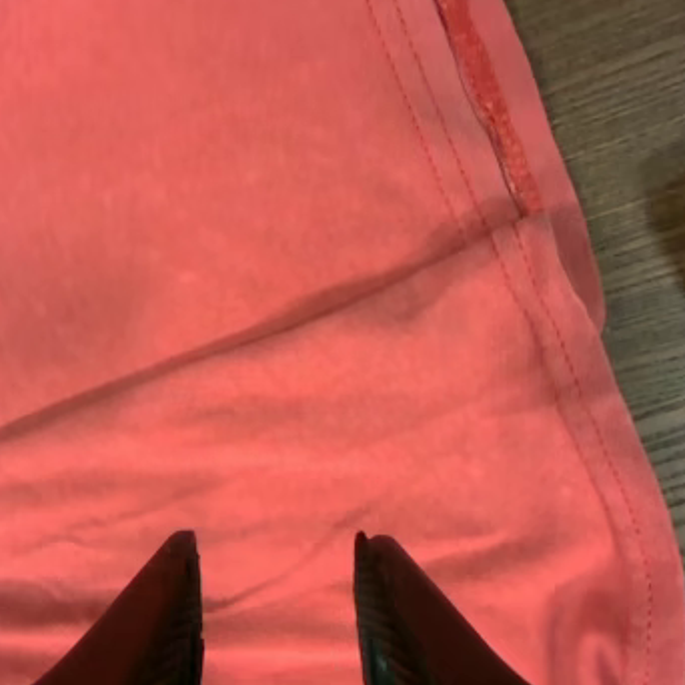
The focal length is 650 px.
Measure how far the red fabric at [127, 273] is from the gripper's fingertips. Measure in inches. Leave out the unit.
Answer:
4.6
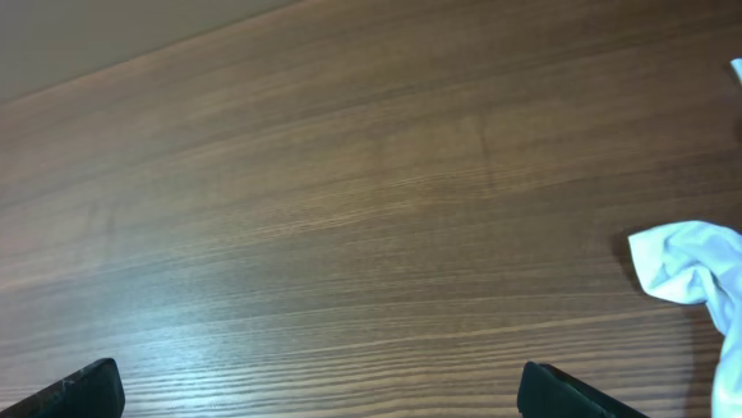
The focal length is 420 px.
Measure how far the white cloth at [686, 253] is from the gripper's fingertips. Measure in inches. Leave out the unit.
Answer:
13.1
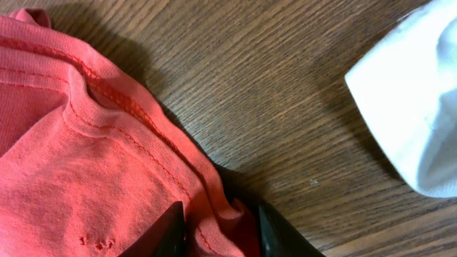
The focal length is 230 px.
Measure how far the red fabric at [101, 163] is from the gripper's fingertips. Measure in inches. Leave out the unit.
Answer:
2.4
